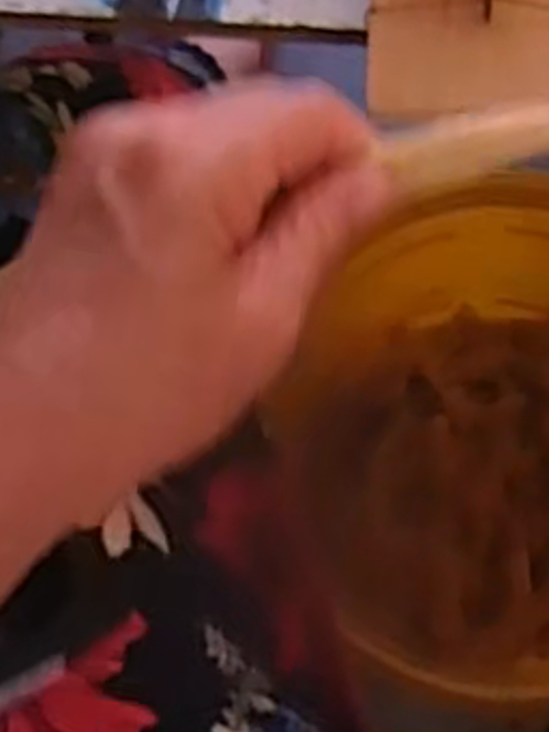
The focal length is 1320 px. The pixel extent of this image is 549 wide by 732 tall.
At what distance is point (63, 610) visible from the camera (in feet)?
1.159

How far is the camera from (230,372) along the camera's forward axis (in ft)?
1.011

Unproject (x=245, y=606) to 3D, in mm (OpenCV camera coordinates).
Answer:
(-10, 85, 487)

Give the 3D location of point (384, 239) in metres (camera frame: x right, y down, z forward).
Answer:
(0.060, -0.069, 0.713)

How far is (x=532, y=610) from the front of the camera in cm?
79.7

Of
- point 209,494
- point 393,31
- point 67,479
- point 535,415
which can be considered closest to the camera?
point 67,479

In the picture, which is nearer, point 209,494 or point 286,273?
point 286,273

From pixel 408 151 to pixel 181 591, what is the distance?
0.644 ft

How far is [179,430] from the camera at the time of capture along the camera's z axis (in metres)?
0.307

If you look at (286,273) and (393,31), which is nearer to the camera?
(286,273)

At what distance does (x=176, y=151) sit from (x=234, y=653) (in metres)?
0.232

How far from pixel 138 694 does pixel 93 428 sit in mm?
175

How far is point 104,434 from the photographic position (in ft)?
0.984

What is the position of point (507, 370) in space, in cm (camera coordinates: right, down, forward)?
(15.3, 0.3, 86.2)

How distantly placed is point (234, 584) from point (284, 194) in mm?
206

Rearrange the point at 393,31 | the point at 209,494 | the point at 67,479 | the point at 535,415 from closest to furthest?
the point at 67,479 → the point at 393,31 → the point at 209,494 → the point at 535,415

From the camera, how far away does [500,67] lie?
15.33 inches

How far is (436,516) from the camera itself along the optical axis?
78.7 centimetres

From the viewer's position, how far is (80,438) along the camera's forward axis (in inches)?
11.70

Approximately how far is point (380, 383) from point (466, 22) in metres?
0.422

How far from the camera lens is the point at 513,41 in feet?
1.282

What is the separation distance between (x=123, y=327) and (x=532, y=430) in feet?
1.870
